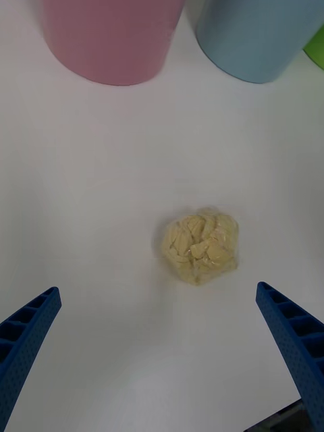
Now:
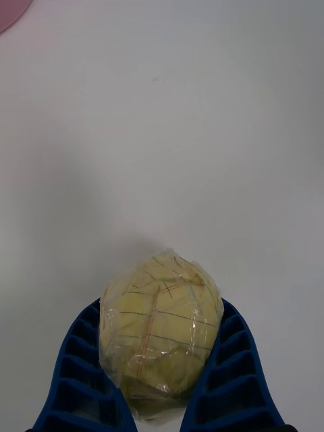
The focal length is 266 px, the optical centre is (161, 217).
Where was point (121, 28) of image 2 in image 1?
[199, 102]
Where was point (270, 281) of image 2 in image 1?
[250, 256]
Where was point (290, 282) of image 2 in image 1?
[261, 261]
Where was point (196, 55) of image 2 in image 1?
[236, 129]
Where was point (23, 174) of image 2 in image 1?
[131, 157]
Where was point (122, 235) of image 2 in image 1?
[177, 205]
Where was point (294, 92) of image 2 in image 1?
[285, 165]
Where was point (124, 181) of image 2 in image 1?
[184, 179]
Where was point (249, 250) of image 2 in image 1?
[243, 237]
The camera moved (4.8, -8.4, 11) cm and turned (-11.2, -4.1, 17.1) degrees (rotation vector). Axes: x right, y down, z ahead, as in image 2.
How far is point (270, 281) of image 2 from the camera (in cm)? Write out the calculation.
Match in image 1: (250, 256)
Lens distortion: small
Corrected for the turn = (250, 256) rotated by (11.2, 4.1, -17.1) degrees = (272, 173)
Shift in y = 173 - 281 = -108 px
Pixels from centre = 173 - 217 = -44 px
Depth = (focal length * move down - pixels from centre * move ahead) / shift = (266 * (-8.4) - (-44) * 11) / (-108) = (-2234.4 - (-484)) / (-108) = -1750.4 / (-108) = 16.2 cm
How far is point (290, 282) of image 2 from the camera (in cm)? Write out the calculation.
Match in image 1: (261, 261)
Lens distortion: small
Corrected for the turn = (261, 261) rotated by (11.2, 4.1, -17.1) degrees = (284, 175)
Shift in y = 175 - 282 = -107 px
Pixels from centre = 175 - 217 = -42 px
Depth = (focal length * move down - pixels from centre * move ahead) / shift = (266 * (-8.4) - (-42) * 11) / (-107) = (-2234.4 - (-462)) / (-107) = -1772.4 / (-107) = 16.6 cm
